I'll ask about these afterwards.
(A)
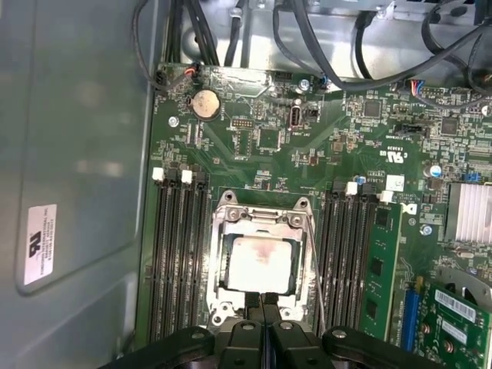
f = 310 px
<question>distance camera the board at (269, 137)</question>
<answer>about 227 mm</answer>
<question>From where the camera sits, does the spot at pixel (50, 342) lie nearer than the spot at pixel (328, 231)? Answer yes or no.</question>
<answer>yes</answer>
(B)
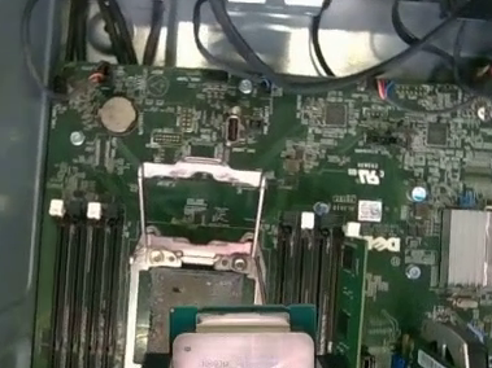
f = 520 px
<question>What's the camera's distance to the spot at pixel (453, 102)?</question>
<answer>about 298 mm</answer>
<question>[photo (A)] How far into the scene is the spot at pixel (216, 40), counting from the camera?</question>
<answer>about 242 mm</answer>
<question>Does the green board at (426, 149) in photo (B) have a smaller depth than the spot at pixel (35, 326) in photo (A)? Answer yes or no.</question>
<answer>no</answer>
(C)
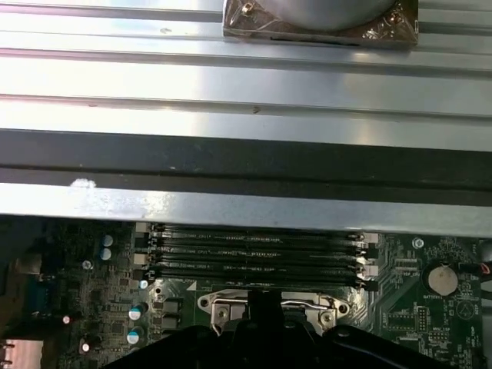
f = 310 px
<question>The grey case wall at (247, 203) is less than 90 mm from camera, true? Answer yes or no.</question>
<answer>yes</answer>
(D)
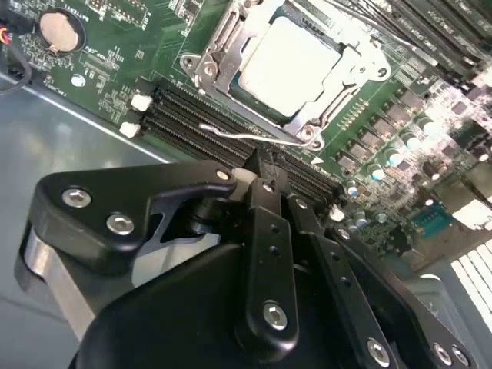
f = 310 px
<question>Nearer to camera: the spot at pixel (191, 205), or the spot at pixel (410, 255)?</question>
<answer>the spot at pixel (191, 205)</answer>
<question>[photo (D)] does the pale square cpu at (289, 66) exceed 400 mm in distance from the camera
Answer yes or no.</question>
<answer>no</answer>
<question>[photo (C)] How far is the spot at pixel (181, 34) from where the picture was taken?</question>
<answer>about 251 mm</answer>
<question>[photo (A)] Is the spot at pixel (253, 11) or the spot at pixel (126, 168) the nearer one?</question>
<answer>the spot at pixel (126, 168)</answer>
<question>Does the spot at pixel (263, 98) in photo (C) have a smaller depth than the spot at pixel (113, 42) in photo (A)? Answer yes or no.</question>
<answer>no</answer>
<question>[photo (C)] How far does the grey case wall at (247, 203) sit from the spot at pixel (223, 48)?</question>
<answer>about 221 mm</answer>
